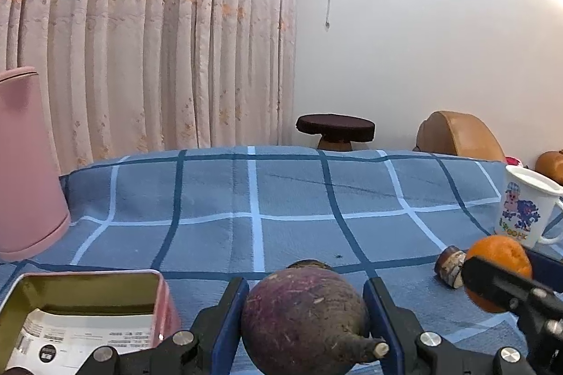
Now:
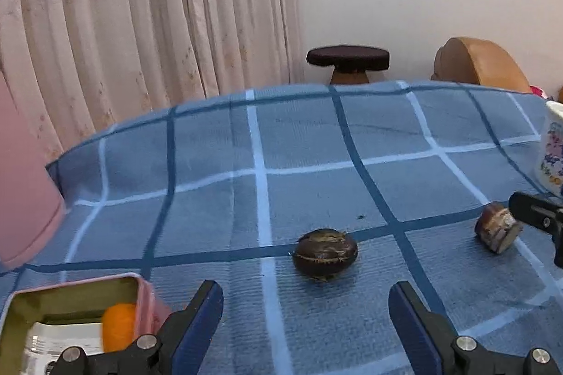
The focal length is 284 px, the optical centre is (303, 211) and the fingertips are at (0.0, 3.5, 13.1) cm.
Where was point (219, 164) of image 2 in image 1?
[220, 206]
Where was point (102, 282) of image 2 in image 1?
[120, 276]
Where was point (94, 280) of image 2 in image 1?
[113, 273]
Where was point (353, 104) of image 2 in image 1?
[338, 167]
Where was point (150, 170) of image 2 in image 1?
[156, 201]
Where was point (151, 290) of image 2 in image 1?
[167, 289]
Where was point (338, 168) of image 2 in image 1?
[322, 219]
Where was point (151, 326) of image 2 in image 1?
[164, 322]
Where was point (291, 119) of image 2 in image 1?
[284, 175]
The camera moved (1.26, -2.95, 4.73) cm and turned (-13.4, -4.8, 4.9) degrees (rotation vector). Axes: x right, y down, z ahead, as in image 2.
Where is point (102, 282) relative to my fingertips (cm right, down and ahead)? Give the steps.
Match in image 1: (120, 276)
Lens distortion: large, but it has little effect on this depth
Without the rotation = (120, 276) rotated by (13.4, 4.8, -4.9) degrees = (160, 220)
Parallax in y = 220 - 282 = -62 px
Pixels from centre = 220 - 211 = 9 px
Depth = (focal length * move down - pixels from centre * move ahead) / parallax = (284 * (-2.95) - 9 * 4.73) / (-62) = (-837.8 - 42.57) / (-62) = -880.37 / (-62) = 14.2 cm
Right of the camera ≈ -12.8 cm
Down from the camera ≈ 4.5 cm
Offset = (right, down, depth) - fingertips = (-12.8, 4.5, 14.2) - (0.0, 3.5, 13.1) = (-12.8, 1.0, 1.1) cm
Between the fingers? no
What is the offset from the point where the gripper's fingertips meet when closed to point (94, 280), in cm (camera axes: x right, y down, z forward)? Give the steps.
Match in image 1: (113, 273)
Lens distortion: large, but it has little effect on this depth
Without the rotation = (113, 273) rotated by (13.4, 4.8, -4.9) degrees = (153, 218)
Parallax in y = 218 - 280 = -62 px
Pixels from centre = 218 - 211 = 7 px
Depth = (focal length * move down - pixels from centre * move ahead) / parallax = (284 * (-2.95) - 7 * 4.73) / (-62) = (-837.8 - 33.11) / (-62) = -870.91 / (-62) = 14.0 cm
Right of the camera ≈ -13.3 cm
Down from the camera ≈ 4.4 cm
Offset = (right, down, depth) - fingertips = (-13.3, 4.4, 14.0) - (0.0, 3.5, 13.1) = (-13.3, 0.9, 0.9) cm
Between the fingers? no
